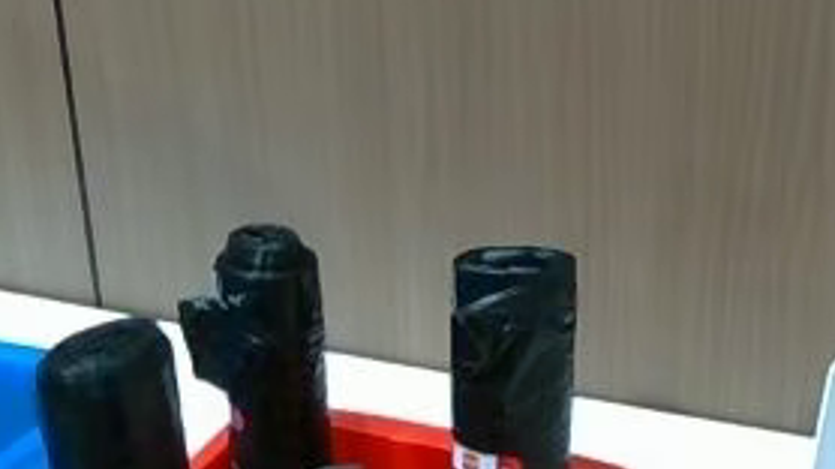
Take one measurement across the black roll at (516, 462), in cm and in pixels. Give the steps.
Physical size: about 4.1 cm
Edges: (455, 462), (566, 462)
Size in the image = 566 - 455 = 111 px
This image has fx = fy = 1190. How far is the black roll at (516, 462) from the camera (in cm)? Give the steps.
Distance from the camera = focal length * physical size / size in the image = 1190 * 4.1 / 111 = 44.0 cm
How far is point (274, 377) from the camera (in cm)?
45.0
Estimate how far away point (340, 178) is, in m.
0.661
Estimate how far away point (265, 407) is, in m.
0.453
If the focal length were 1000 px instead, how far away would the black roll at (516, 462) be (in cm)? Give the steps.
Distance from the camera = focal length * physical size / size in the image = 1000 * 4.1 / 111 = 36.9 cm
